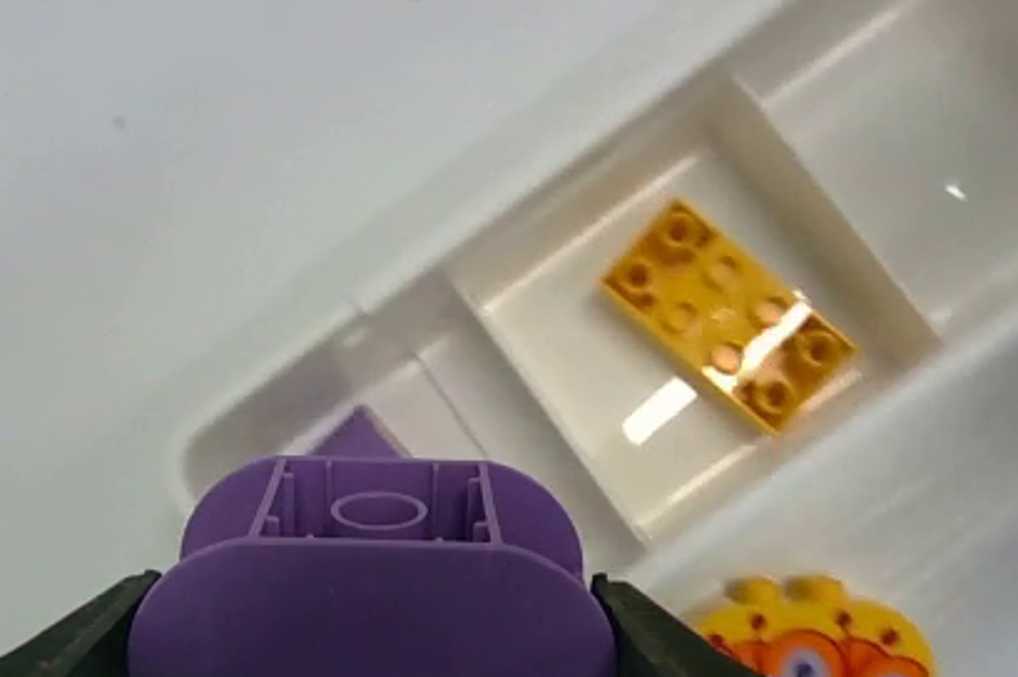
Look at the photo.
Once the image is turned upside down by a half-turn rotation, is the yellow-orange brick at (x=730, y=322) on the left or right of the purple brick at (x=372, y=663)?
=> left
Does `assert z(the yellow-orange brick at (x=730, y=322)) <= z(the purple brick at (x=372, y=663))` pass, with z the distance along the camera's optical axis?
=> no
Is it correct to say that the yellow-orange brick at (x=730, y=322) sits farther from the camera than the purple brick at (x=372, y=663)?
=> yes
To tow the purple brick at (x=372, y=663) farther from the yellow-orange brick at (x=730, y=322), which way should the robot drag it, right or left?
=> left
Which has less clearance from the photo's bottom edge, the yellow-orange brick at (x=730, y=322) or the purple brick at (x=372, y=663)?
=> the purple brick
